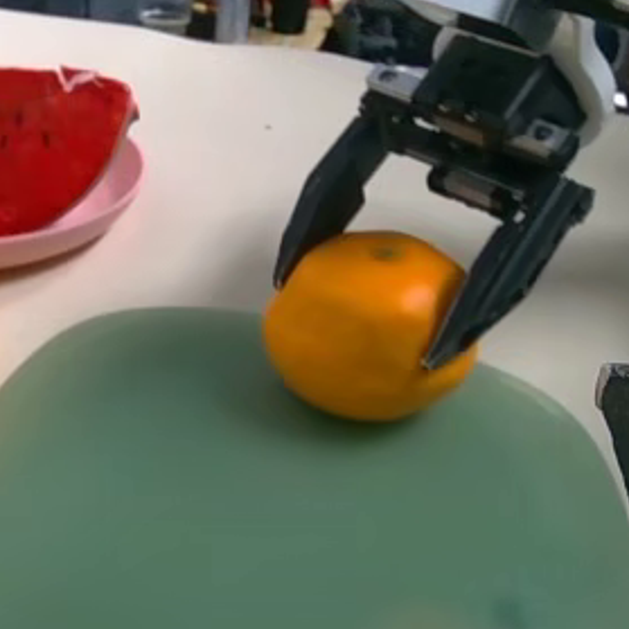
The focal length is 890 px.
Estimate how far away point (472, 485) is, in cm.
28.5
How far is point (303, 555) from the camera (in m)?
0.25
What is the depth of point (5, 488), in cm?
26.7
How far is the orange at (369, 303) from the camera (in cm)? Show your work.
Real size ≈ 6.3 cm
Edges: (369, 233), (369, 420)
Apparent size = 420 − 233 = 187 px
Distance = focal length × real size ÷ apparent size = 890 × 6.3 ÷ 187 = 30.0 cm
